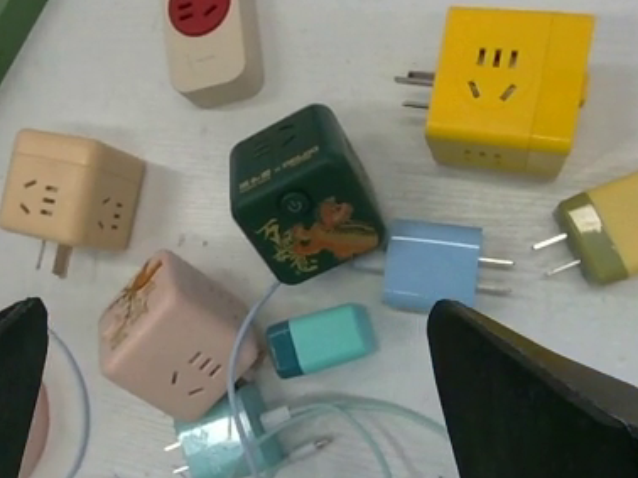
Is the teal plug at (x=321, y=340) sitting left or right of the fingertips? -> Right for the teal plug at (x=321, y=340).
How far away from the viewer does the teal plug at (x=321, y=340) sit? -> Depth: 0.306 m.
